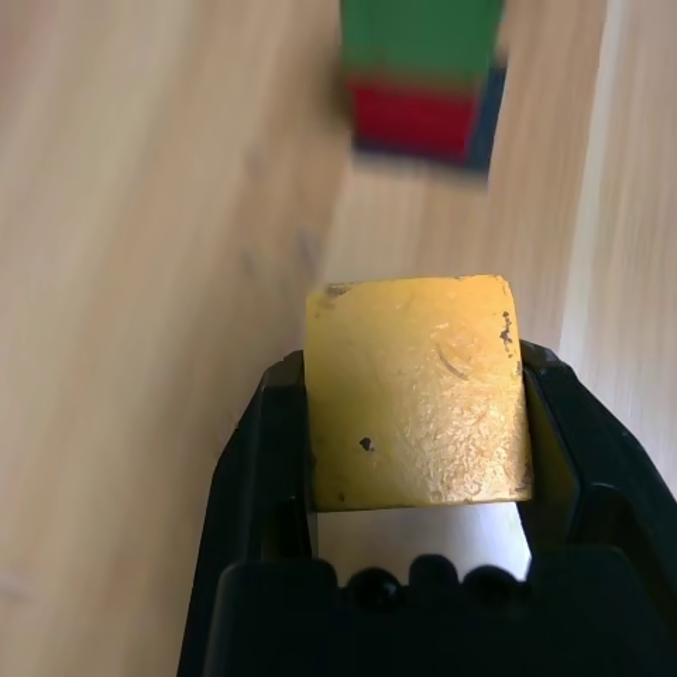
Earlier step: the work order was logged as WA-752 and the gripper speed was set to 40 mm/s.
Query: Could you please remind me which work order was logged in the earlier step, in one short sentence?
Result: The work order logged earlier was WA-752.
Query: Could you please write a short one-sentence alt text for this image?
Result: A black gripper holds a worn yellow block above a wooden surface, with green, red and dark blue blocks blurred behind it.
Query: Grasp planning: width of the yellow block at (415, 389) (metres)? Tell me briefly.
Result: Edge to edge, the yellow block at (415, 389) spans 0.041 m.
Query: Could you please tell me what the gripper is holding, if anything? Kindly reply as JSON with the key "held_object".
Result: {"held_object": "yellow block"}
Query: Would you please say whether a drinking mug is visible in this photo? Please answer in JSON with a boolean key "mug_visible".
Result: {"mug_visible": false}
